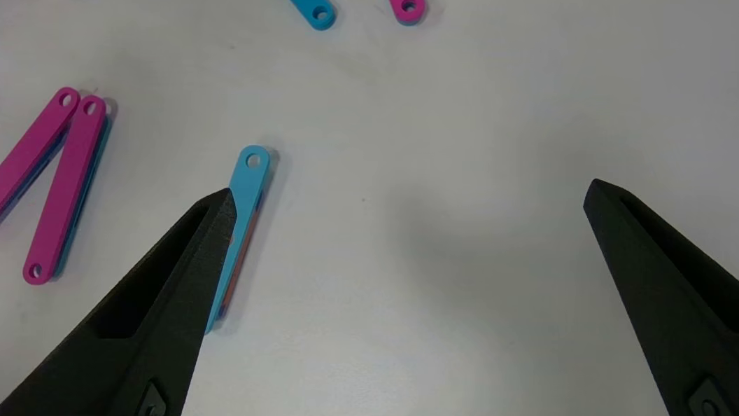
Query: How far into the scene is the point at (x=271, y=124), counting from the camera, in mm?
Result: I'd say 296 mm.
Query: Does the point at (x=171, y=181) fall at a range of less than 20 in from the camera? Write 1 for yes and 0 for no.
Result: 1
